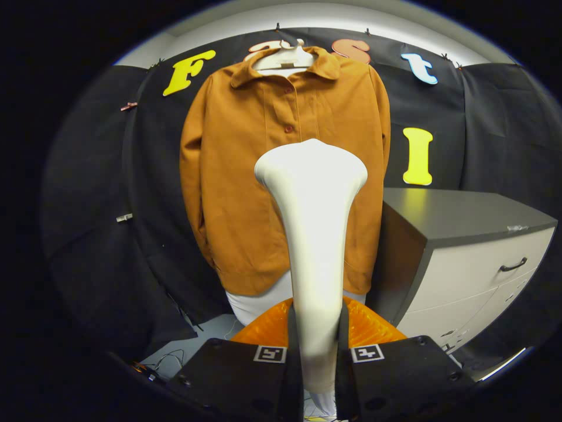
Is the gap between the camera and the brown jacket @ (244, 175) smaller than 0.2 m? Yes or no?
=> No
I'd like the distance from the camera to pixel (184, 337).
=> 1.04 m
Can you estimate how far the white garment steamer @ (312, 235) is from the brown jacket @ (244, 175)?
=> 0.27 m
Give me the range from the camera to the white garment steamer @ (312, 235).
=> 0.11 m
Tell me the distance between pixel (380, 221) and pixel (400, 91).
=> 0.76 m
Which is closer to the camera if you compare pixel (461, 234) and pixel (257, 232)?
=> Pixel (461, 234)
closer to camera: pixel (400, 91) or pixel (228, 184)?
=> Pixel (228, 184)
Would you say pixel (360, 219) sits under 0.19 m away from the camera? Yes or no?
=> No
